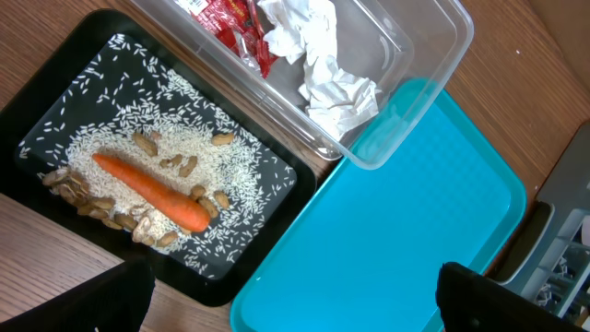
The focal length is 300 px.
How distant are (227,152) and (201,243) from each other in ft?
0.357

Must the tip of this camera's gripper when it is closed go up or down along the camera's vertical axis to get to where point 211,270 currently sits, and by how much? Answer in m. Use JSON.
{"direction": "down", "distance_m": 0.089}

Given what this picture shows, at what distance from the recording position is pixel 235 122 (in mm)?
339

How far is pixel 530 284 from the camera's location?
43.4 centimetres

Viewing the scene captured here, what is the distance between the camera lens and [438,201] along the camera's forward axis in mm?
434

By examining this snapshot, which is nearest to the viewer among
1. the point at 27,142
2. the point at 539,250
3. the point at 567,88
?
the point at 27,142

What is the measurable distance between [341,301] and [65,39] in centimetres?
42.6

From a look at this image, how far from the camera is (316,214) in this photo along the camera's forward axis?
0.381m

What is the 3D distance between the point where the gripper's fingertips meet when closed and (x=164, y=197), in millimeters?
246

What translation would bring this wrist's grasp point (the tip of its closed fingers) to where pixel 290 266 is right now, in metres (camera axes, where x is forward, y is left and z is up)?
(0.286, 0.006, -0.094)

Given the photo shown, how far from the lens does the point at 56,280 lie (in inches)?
12.18

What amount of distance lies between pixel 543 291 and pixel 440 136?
0.881 feet

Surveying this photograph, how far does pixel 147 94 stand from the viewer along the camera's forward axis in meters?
0.308

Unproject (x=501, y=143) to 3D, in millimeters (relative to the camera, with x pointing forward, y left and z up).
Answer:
(459, -318, 36)

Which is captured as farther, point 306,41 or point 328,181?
point 328,181

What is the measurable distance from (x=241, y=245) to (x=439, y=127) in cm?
31.0

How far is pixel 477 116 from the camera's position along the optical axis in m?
0.438

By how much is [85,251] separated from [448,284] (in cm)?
35.4

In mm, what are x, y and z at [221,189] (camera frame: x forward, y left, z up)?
(341, 85, -26)

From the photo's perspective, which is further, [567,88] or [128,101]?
[567,88]

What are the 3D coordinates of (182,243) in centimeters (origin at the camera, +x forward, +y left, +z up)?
(33.8, 13.0, -8.7)

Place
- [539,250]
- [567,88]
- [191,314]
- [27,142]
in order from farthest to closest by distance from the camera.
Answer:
[567,88] → [539,250] → [191,314] → [27,142]

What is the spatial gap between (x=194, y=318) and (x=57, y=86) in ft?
0.951

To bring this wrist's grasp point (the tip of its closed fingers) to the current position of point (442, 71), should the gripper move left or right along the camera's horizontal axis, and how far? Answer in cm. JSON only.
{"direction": "right", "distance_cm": 14.6}

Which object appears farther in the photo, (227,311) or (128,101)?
(227,311)

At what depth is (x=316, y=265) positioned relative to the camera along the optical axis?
0.391 m

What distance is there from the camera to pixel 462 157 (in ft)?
1.429
